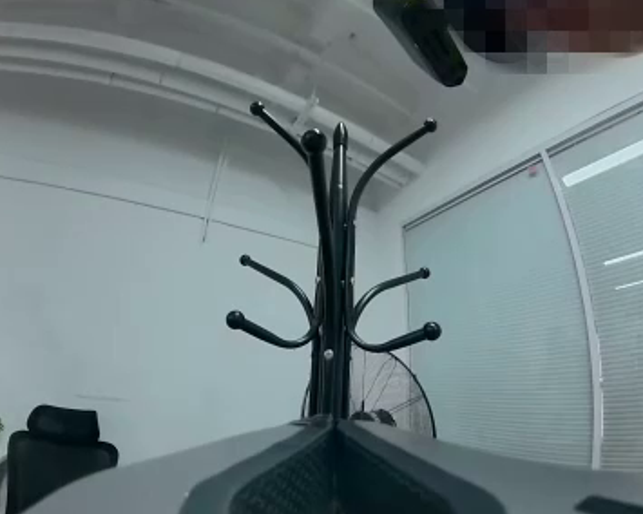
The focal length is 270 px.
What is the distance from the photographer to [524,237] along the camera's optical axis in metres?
1.21

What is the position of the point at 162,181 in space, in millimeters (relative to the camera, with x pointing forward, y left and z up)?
(1592, 996, 491)

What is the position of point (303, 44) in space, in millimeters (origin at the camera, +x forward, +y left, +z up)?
(1875, 149, 1646)

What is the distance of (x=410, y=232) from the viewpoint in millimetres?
1975

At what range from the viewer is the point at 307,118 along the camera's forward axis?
62.85 inches

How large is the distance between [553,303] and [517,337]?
24.1cm

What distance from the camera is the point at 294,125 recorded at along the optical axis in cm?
164.2

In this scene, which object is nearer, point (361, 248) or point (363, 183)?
point (363, 183)

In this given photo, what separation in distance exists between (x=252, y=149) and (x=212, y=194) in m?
0.52

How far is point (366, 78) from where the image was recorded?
7.101 ft

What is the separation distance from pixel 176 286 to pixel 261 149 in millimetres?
1210

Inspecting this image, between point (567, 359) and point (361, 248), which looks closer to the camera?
point (567, 359)

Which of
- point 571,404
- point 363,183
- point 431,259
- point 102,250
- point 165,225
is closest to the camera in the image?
point 363,183

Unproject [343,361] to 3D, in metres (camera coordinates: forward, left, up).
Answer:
(0.325, -0.027, -0.130)

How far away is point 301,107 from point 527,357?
5.909 ft

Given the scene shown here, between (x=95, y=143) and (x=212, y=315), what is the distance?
4.474 ft

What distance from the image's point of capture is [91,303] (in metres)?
1.18

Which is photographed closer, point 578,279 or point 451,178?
point 578,279

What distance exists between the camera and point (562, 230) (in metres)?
1.04

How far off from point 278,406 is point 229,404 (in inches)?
11.27

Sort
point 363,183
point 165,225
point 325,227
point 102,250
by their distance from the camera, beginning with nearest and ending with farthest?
point 325,227, point 363,183, point 102,250, point 165,225

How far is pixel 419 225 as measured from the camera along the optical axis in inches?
75.07

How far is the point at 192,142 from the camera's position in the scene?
178.9 centimetres
